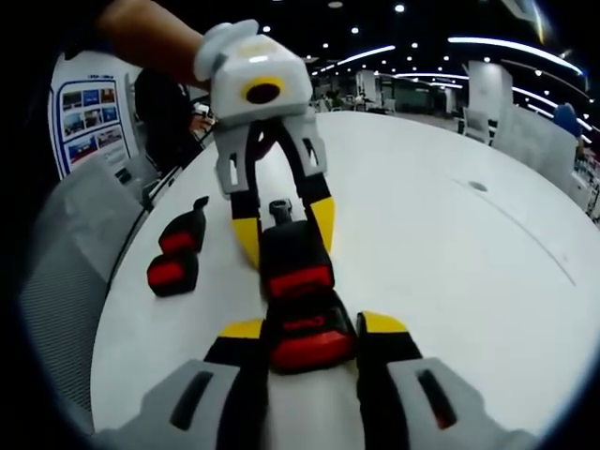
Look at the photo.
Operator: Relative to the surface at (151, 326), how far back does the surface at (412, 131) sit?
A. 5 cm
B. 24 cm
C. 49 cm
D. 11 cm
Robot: C. 49 cm
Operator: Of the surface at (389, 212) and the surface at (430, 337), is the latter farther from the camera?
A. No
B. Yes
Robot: A. No
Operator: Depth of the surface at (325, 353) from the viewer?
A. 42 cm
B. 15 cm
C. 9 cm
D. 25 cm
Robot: C. 9 cm
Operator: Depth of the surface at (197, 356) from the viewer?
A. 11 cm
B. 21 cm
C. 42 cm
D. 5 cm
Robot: A. 11 cm
